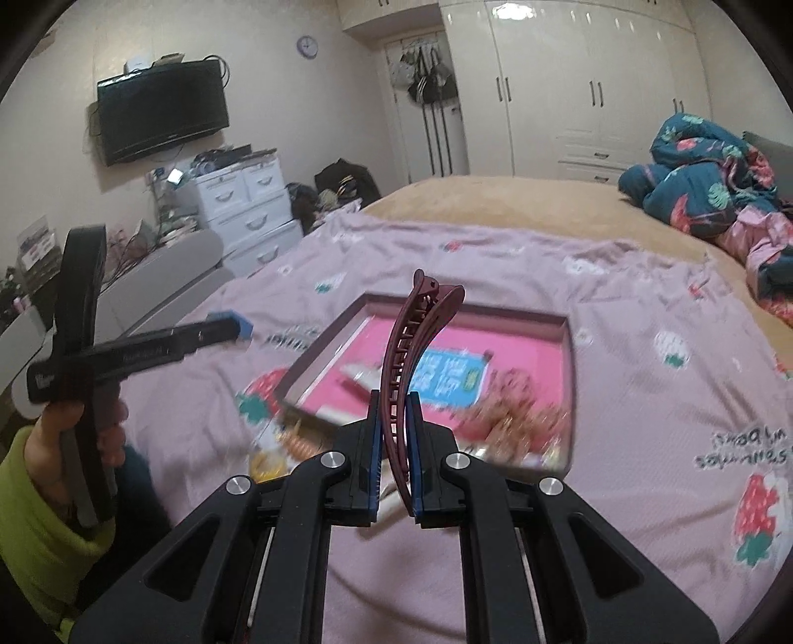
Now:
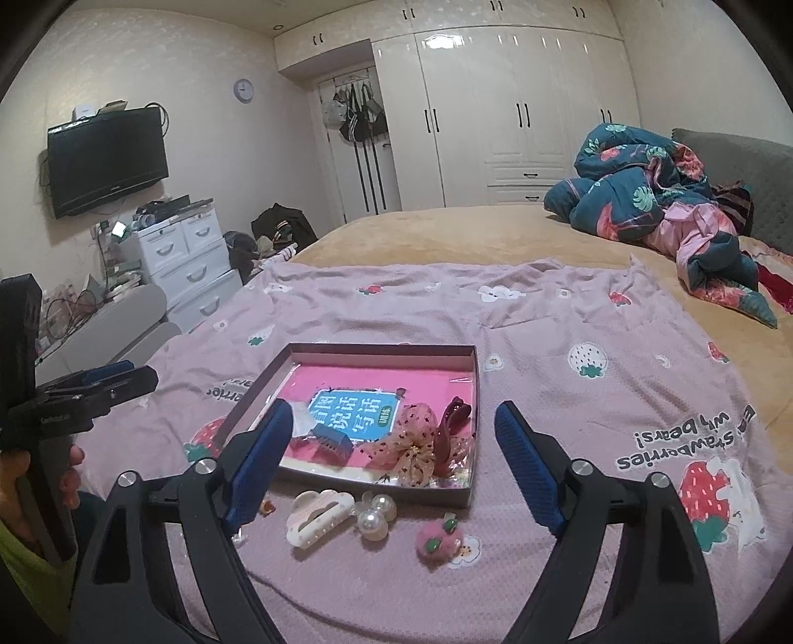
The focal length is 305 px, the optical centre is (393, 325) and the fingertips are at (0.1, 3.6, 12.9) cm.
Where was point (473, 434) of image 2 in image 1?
[566, 410]
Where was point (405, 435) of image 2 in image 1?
[500, 403]
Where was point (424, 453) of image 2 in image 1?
[519, 425]
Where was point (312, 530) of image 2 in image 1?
[388, 506]
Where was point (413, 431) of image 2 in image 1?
[509, 399]
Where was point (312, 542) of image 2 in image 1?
[383, 520]
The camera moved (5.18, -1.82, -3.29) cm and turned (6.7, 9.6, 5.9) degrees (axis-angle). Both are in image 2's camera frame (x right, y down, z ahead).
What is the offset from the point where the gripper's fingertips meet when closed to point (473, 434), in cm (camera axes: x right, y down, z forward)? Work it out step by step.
Same point in image 1: (566, 410)
Lens distortion: too large to triangulate
Estimated depth ~ 29.7 cm
Right of the camera ~ 8.3 cm
Down from the camera ~ 11.3 cm
Offset = (right, down, depth) - fingertips = (8.3, 11.3, 29.7) - (0.1, 3.6, 12.9) = (8.2, 7.7, 16.8) cm
Between the fingers? no
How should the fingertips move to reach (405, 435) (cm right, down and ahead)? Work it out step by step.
Same point in image 1: (500, 403)
Lens distortion: too large to triangulate
Estimated depth ~ 31.0 cm
Right of the camera ~ 1.2 cm
Down from the camera ~ 11.7 cm
Offset = (right, down, depth) - fingertips = (1.2, 11.7, 31.0) - (0.1, 3.6, 12.9) = (1.1, 8.1, 18.1) cm
Between the fingers? no
